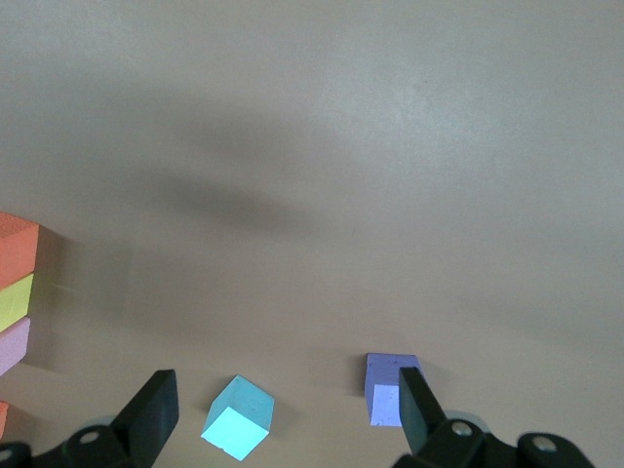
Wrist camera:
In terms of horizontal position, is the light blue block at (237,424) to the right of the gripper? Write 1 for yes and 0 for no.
0

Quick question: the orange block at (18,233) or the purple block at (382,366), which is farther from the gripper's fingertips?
orange block

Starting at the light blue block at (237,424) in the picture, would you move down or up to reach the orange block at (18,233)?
up

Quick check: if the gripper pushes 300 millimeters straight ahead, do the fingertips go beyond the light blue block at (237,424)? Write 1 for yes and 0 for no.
1

